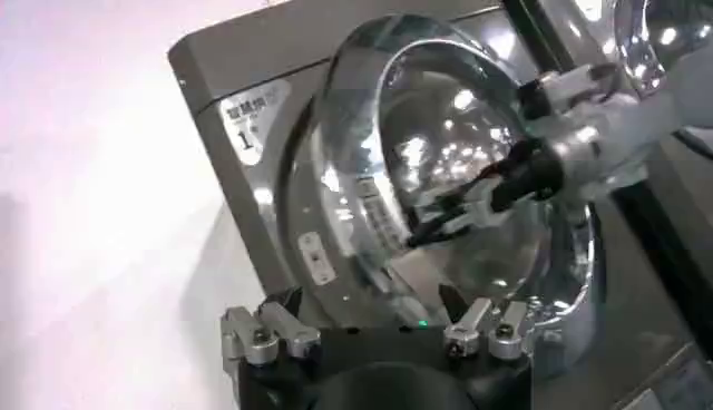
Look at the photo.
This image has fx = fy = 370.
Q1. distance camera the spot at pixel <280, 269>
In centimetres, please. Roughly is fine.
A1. The spot at pixel <280, 269> sits 62 centimetres from the camera.

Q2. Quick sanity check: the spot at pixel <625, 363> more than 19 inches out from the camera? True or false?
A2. True

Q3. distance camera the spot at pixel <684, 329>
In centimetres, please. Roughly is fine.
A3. The camera sees the spot at pixel <684, 329> at a depth of 72 centimetres.

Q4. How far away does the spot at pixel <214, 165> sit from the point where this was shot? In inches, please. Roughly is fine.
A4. The distance between the lens and the spot at pixel <214, 165> is 26 inches.

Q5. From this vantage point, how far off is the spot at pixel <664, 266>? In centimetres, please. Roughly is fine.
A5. The camera sees the spot at pixel <664, 266> at a depth of 76 centimetres.

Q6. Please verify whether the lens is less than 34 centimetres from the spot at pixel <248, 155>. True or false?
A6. False

